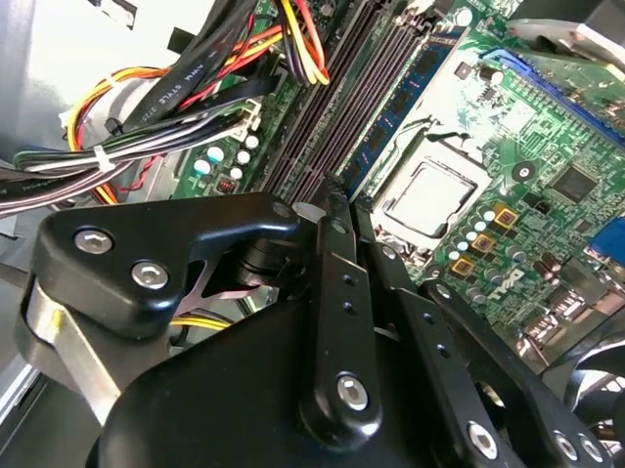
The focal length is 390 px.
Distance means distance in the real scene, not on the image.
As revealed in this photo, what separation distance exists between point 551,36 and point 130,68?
0.515 ft

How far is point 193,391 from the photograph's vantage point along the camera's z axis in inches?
2.29

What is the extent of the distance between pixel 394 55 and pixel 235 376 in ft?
0.498

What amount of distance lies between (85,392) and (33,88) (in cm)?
18.7

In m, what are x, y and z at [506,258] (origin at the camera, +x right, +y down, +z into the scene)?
(0.115, 0.015, 0.230)

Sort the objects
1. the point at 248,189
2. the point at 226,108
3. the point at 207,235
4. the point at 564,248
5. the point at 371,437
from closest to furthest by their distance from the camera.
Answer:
the point at 371,437, the point at 207,235, the point at 226,108, the point at 248,189, the point at 564,248

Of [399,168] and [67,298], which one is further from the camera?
[399,168]

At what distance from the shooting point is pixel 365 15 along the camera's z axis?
155 mm

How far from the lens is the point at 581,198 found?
0.684 ft

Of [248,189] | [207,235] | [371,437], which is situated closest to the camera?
[371,437]

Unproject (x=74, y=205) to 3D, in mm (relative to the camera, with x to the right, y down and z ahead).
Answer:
(-109, -13, 176)

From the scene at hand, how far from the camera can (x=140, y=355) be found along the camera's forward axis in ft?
0.219

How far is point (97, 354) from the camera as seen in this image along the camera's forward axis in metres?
0.064

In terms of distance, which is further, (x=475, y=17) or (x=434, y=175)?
(x=434, y=175)

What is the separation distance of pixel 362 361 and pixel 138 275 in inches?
1.70

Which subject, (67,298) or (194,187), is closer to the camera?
(67,298)

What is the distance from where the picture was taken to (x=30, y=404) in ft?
0.654

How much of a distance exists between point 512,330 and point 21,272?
0.899 feet

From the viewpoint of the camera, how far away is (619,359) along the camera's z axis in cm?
18.4

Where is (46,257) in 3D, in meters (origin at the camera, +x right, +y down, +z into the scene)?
(-0.046, 0.004, 0.066)

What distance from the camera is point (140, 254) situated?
73mm

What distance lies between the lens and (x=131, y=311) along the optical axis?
6.5cm

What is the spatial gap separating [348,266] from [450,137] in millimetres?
120
